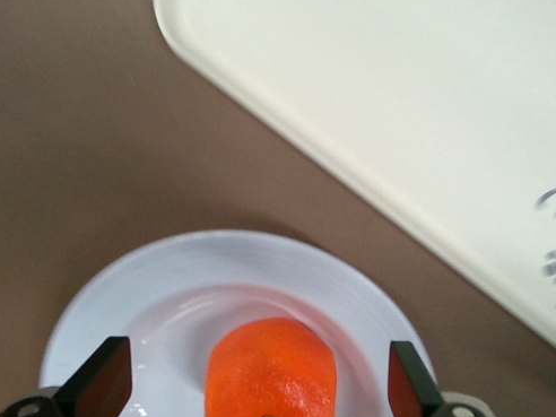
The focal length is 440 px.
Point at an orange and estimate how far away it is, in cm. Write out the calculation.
Pixel: (270, 385)
Opposite edges: (205, 390), (336, 390)
Apparent size = 336 − 205 = 131 px
True size ≈ 6.6 cm
Depth = focal length × true size / apparent size = 440 × 6.6 / 131 = 22.2 cm
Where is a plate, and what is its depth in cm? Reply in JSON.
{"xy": [180, 290], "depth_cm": 23.5}
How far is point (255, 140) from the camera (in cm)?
24.3
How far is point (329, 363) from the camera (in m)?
0.229
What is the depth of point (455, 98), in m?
0.228
